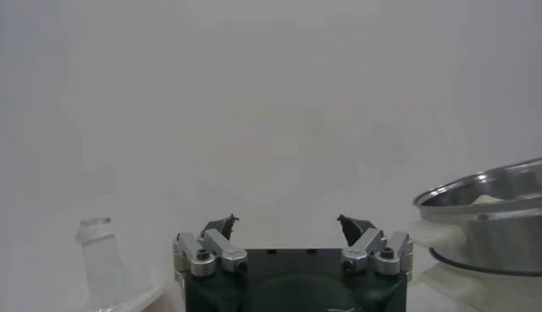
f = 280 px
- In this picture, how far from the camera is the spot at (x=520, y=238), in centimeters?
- 26.4 cm
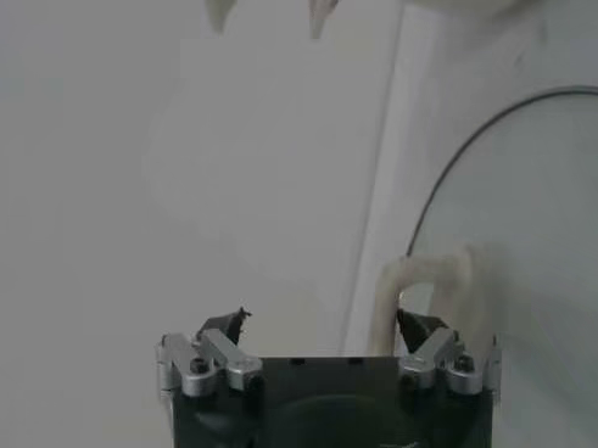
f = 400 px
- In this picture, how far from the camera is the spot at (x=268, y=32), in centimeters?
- 46.5 cm
